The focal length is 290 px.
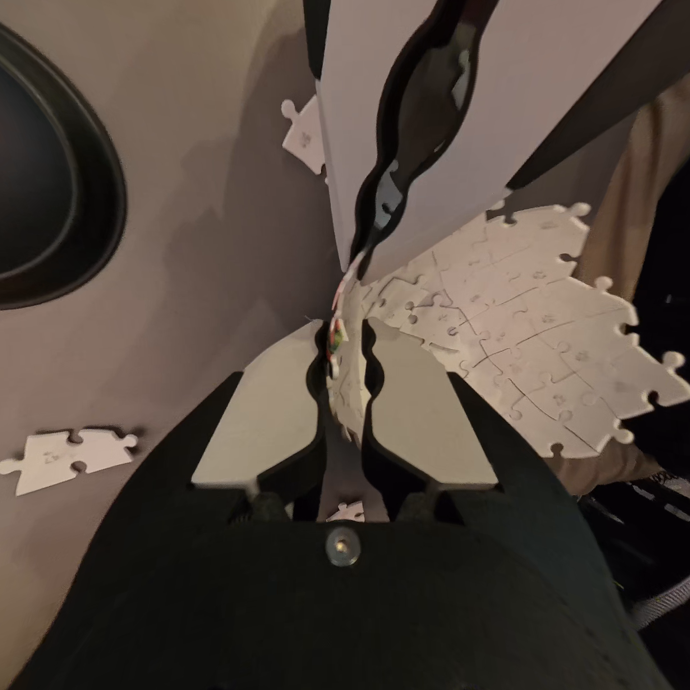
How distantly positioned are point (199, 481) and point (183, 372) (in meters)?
0.085

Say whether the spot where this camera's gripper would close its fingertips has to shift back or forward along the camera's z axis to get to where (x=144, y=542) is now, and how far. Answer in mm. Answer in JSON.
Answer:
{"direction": "back", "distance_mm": 90}

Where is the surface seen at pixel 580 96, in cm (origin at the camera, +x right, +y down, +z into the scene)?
(4.9, -5.2, 6.0)

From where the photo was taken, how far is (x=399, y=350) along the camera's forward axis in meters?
0.104

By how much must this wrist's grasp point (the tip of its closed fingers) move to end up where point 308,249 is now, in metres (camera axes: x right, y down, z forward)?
(-0.018, -0.036, -0.002)

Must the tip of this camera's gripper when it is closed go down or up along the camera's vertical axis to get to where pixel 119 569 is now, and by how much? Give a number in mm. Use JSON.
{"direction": "down", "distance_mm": 49}

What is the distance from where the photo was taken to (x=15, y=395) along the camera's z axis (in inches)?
4.44

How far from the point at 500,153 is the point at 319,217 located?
0.281ft

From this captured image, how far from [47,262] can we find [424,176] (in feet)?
0.417

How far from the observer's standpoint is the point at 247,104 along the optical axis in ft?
0.384

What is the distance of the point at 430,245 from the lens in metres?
0.099

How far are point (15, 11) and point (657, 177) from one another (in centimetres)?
38.4

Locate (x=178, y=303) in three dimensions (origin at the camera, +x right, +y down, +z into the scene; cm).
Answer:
(-7.2, -1.8, 12.6)

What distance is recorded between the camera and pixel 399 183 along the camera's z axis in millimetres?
149

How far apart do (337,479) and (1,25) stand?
0.229 meters

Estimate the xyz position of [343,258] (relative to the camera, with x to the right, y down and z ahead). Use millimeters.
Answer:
(-1, -35, 118)

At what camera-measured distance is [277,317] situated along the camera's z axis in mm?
144

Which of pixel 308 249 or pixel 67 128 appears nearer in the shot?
pixel 67 128

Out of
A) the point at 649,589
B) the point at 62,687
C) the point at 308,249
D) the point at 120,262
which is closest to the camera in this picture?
the point at 62,687

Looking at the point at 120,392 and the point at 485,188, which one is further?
the point at 120,392

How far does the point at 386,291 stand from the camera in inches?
5.83

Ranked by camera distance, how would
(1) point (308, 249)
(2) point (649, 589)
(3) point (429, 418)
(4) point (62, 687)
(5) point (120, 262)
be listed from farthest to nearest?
(2) point (649, 589) > (1) point (308, 249) > (5) point (120, 262) > (3) point (429, 418) > (4) point (62, 687)

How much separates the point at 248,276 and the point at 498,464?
4.73 inches

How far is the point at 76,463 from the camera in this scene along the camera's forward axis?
0.127m

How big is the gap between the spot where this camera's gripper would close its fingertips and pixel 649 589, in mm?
425

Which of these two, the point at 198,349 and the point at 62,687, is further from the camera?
the point at 198,349

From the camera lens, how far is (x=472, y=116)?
0.069 metres
